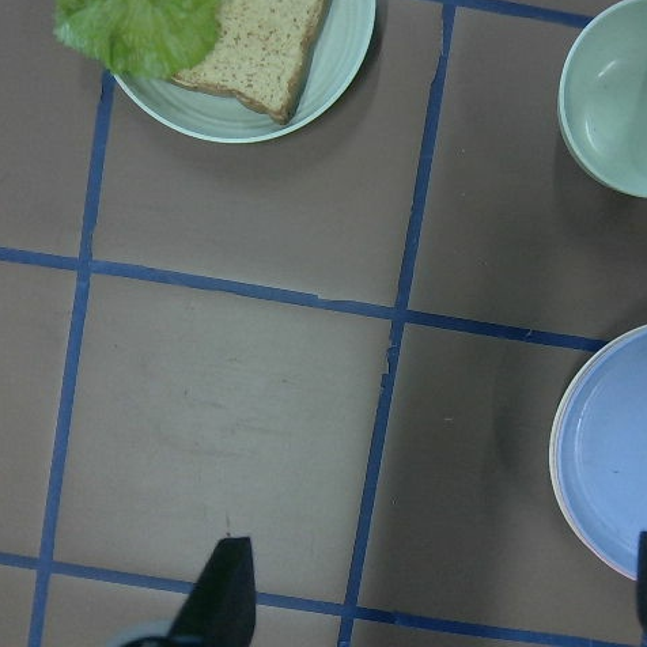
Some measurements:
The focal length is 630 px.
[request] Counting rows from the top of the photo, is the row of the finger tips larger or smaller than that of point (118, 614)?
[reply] Smaller.
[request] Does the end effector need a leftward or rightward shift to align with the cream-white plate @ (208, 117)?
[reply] Left.
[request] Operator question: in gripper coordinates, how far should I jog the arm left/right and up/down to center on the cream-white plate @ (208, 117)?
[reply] Left by 150 mm / up by 173 mm.
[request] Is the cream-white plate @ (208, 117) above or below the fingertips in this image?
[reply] Above.
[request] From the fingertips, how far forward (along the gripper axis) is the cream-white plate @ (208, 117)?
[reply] 324 mm.
